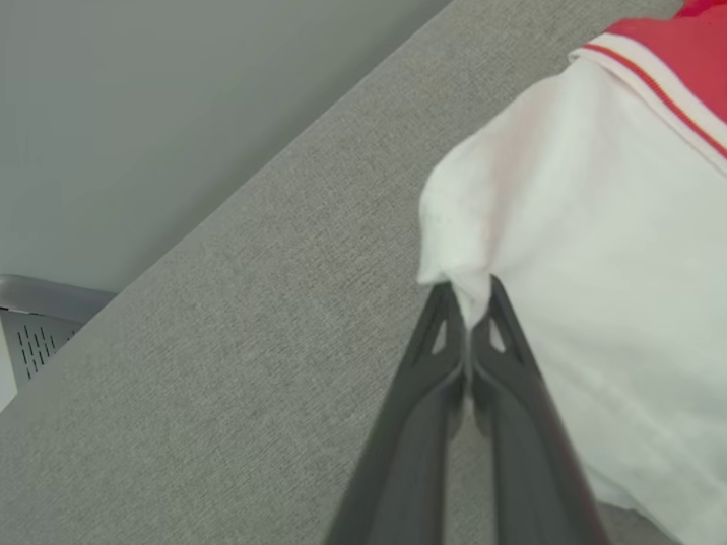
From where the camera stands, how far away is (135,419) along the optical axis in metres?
0.255

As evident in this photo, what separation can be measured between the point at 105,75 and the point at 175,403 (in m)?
0.286

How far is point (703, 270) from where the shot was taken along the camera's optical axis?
0.117 metres

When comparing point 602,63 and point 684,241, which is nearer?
point 684,241

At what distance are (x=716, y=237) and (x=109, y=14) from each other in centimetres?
40.5

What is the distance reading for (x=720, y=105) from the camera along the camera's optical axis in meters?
0.135

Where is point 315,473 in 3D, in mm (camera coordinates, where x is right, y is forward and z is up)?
(-18, 201, -79)

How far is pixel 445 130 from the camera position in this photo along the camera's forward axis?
0.226m

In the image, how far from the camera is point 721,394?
0.353 ft

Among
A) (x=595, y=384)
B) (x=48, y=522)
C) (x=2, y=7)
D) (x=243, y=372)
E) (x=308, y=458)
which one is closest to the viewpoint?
(x=595, y=384)

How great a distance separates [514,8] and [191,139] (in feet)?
1.116

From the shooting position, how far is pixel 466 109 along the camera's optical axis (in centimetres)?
22.5

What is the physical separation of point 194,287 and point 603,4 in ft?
0.800

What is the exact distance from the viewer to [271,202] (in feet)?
0.881

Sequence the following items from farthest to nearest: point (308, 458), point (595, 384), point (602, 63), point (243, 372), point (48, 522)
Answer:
point (48, 522) > point (243, 372) > point (308, 458) > point (602, 63) > point (595, 384)

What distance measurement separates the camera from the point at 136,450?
24.9 centimetres

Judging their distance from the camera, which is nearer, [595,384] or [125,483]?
[595,384]

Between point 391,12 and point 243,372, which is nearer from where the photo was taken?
point 243,372

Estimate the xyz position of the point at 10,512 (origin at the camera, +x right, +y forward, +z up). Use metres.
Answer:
(-0.179, 0.279, -0.122)

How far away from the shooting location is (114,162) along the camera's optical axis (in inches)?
18.73

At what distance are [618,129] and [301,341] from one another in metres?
0.153

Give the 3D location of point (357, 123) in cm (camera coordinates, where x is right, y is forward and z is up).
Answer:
(-0.3, 26.2, 7.9)

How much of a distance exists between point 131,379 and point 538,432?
244 millimetres
